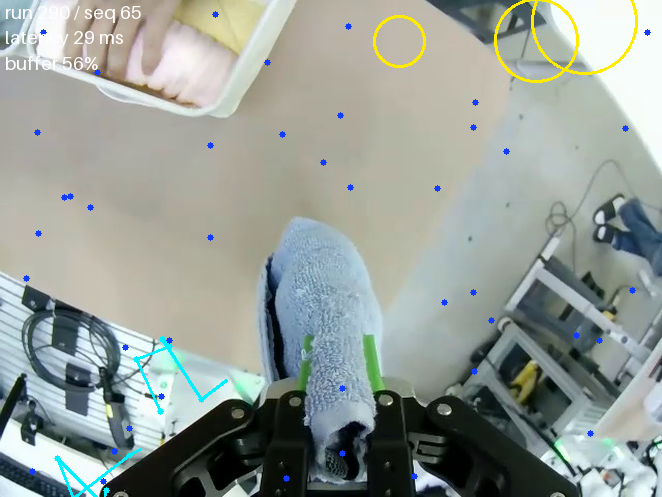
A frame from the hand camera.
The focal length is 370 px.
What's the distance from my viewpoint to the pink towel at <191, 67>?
30.1 cm.
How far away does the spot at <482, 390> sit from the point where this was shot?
191.2 cm.
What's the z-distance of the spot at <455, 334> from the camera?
189.0 cm.
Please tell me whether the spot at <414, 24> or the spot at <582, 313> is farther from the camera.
The spot at <582, 313>.
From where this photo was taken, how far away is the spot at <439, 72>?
44.3 cm.
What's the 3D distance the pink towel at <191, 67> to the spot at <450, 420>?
34.3 cm.
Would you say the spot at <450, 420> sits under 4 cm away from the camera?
No.
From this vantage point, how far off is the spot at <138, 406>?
72.0 cm.
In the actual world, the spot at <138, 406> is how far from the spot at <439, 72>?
86.2 cm.
